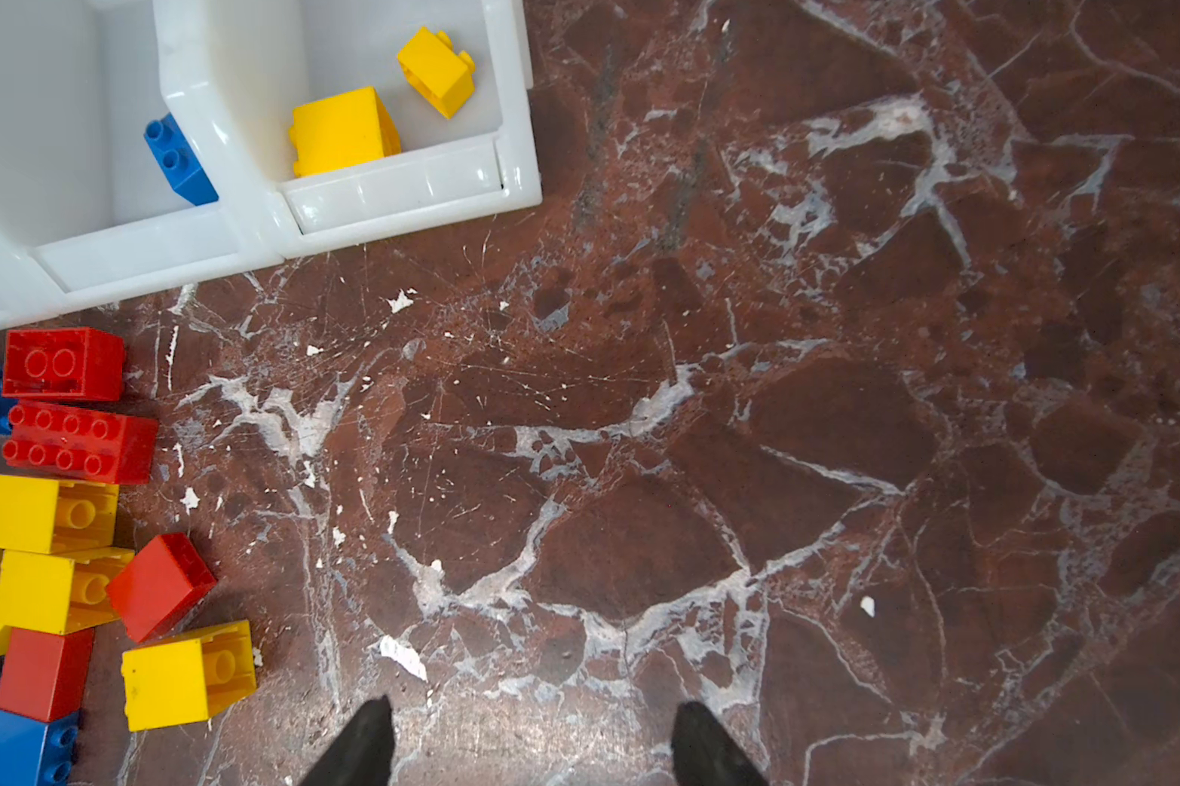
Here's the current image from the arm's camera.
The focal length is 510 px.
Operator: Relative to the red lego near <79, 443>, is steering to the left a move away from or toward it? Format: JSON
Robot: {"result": "toward"}
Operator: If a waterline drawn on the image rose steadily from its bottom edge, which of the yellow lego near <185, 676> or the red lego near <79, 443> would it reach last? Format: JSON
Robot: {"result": "the red lego"}
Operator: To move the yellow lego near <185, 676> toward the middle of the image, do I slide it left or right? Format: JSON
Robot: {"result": "right"}
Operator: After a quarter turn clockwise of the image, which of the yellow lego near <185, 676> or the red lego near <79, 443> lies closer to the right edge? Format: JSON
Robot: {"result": "the red lego"}
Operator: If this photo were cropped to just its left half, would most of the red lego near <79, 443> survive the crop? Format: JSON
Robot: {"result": "yes"}
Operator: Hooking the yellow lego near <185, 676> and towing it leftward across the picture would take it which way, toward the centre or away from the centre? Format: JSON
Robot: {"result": "away from the centre"}
